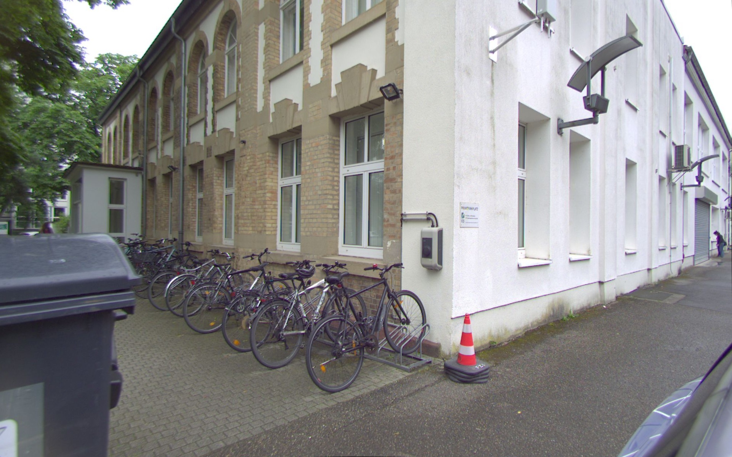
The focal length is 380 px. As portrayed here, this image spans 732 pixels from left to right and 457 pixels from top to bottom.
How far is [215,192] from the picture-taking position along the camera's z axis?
1006cm

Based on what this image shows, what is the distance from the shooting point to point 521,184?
6593 mm

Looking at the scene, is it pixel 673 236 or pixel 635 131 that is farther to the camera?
pixel 673 236

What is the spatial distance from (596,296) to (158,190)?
14.0 m

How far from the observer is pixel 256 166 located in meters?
8.21

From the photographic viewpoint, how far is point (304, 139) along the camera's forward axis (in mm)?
6842

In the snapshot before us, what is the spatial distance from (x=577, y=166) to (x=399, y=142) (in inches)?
185

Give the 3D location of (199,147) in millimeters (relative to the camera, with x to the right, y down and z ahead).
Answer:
(-4597, -2110, 10779)

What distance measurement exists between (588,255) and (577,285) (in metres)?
0.66

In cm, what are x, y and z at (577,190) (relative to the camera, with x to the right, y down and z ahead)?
(443, -67, 775)

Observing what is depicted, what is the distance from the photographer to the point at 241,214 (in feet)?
28.0

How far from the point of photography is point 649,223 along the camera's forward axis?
10762 millimetres

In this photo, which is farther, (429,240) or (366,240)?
(366,240)

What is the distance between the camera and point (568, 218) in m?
6.65

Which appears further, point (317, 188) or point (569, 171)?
point (569, 171)

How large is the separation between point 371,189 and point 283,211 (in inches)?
111

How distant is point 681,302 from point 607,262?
2035 millimetres

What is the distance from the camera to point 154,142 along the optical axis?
14.4 m

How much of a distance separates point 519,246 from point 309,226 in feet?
12.0

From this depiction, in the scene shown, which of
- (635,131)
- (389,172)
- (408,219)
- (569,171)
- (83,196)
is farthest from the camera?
(83,196)

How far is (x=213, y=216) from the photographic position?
9.99m

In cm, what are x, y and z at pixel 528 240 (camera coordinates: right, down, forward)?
(285, 26, 644)

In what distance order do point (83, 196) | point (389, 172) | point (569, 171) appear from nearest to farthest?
1. point (389, 172)
2. point (569, 171)
3. point (83, 196)
